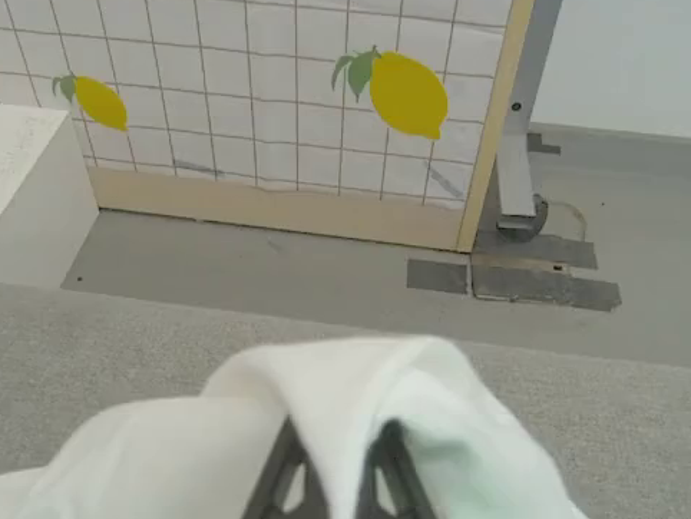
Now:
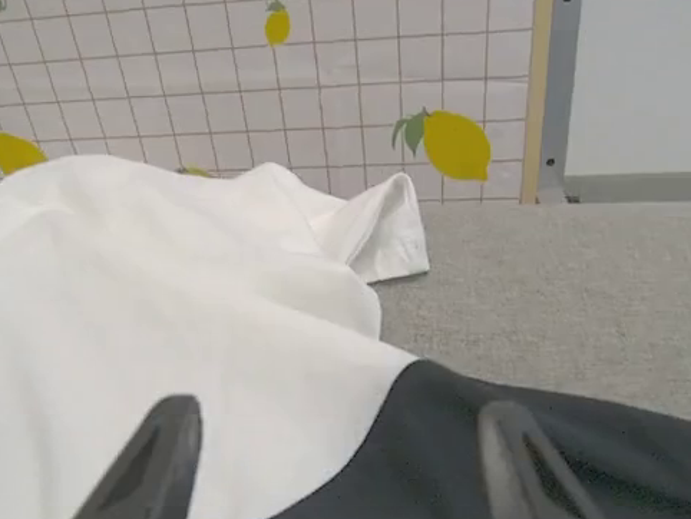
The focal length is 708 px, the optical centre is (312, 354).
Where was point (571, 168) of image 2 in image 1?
[539, 114]
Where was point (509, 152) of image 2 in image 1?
[470, 112]
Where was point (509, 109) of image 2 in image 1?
[477, 63]
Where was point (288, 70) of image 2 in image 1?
out of view
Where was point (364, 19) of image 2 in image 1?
out of view
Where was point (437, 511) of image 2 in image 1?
out of view
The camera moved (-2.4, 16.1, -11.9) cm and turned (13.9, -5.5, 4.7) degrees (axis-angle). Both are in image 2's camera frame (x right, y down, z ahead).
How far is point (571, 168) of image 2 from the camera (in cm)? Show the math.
In image 1: (539, 114)
Lens distortion: small
With the camera's turn undone = (539, 114) rotated by (-13.9, 5.5, -4.7) degrees = (589, 269)
Shift in y = 269 - 168 = 101 px
Pixels from centre = 269 - 354 = -85 px
Depth = (focal length × move down - pixels from centre × move ahead) / shift = (708 × 16.1 - (-85) × (-11.9)) / 101 = (11398.8 - 1011.5) / 101 = 10387.3 / 101 = 102.8 cm
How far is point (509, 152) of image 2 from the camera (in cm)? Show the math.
In image 1: (470, 112)
Lens distortion: small
With the camera's turn undone = (470, 112) rotated by (-13.9, 5.5, -4.7) degrees = (520, 275)
Shift in y = 275 - 152 = 123 px
Pixels from centre = 275 - 354 = -79 px
Depth = (focal length × move down - pixels from centre × move ahead) / shift = (708 × 16.1 - (-79) × (-11.9)) / 123 = (11398.8 - 940.1) / 123 = 10458.7 / 123 = 85.0 cm
